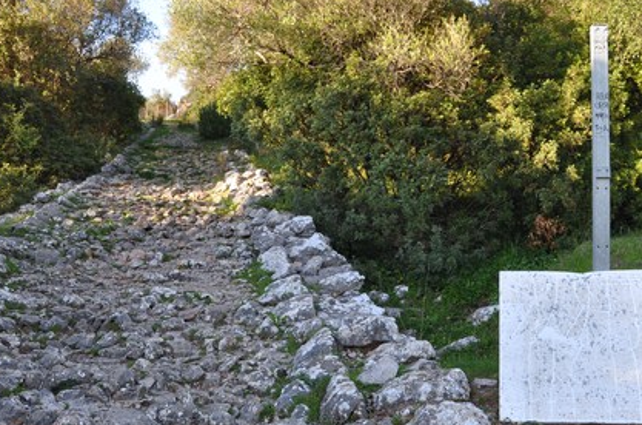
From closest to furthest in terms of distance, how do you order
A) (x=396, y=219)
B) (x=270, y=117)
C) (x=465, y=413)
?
(x=465, y=413) < (x=396, y=219) < (x=270, y=117)

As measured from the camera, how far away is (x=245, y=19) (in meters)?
15.3

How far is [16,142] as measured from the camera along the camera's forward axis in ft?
66.0

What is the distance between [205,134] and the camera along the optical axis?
107ft

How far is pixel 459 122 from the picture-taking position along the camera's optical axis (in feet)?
40.3

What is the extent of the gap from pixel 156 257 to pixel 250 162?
405 inches

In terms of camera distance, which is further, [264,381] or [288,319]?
[288,319]

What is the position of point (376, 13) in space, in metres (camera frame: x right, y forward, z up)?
(0.94, 13.13, 3.38)

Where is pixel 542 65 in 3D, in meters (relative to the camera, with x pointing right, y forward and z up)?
(3.77, 13.12, 2.50)

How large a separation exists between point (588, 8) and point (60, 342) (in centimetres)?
1074

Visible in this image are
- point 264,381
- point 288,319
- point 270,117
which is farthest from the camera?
point 270,117

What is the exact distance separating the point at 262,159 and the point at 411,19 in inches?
280

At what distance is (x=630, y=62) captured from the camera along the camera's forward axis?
42.6ft

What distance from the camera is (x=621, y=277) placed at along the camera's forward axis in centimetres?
590

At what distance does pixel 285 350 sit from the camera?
7.27 metres

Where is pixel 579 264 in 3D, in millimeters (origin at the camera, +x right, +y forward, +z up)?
(3327, 10024, -663)

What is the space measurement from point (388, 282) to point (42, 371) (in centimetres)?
542

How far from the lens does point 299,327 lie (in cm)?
761

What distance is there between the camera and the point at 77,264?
10839 mm

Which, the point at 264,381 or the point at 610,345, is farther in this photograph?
the point at 264,381

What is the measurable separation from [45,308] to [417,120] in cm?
627

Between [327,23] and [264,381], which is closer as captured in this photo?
[264,381]

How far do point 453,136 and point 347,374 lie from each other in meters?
6.70
